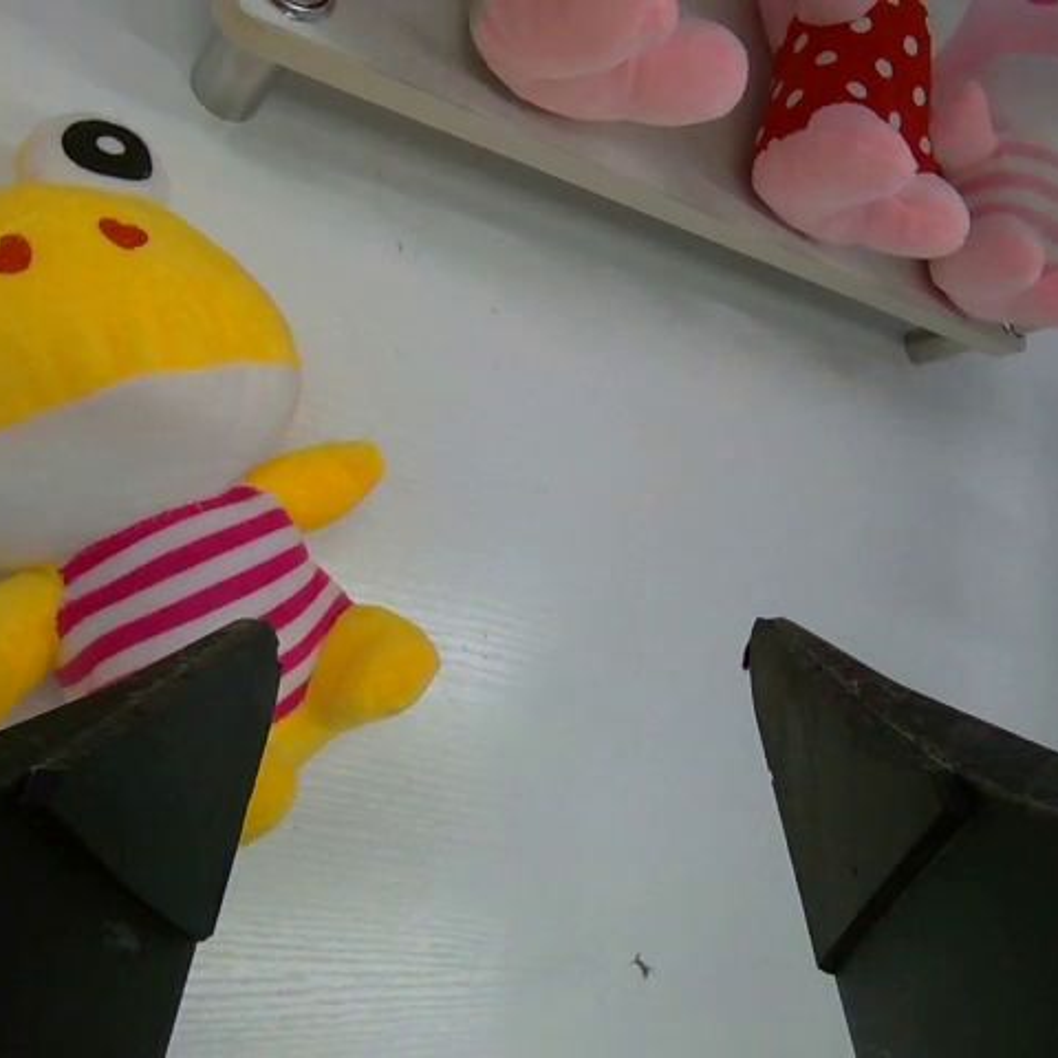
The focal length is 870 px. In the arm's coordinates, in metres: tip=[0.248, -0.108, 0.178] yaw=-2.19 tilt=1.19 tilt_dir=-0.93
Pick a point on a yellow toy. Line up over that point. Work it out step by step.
Yellow toy: at (67, 380)
Spot straight below the gripper: (218, 674)
Gap right in the image ≈ -0.061 m
Gap up in the image ≈ 0.062 m
Image right, in the arm's axes = (cos(yaw), sin(yaw)) = (cos(-2.19), sin(-2.19)) = (-0.580, -0.814)
Image up, in the arm's axes = (-sin(yaw), cos(yaw)) = (0.814, -0.580)
Move = gap right * image right + gap up * image up = -0.061 * (-0.580, -0.814) + 0.062 * (0.814, -0.580) = (0.086, 0.014) m
Goal = tip + move = (0.248, -0.108) + (0.086, 0.014) = (0.334, -0.094) m
Length of the move = sqrt(0.086^2 + 0.014^2) = 0.087 m
Lined up before the move (within 0.02 m)? 0.087 >= 0.02, so no
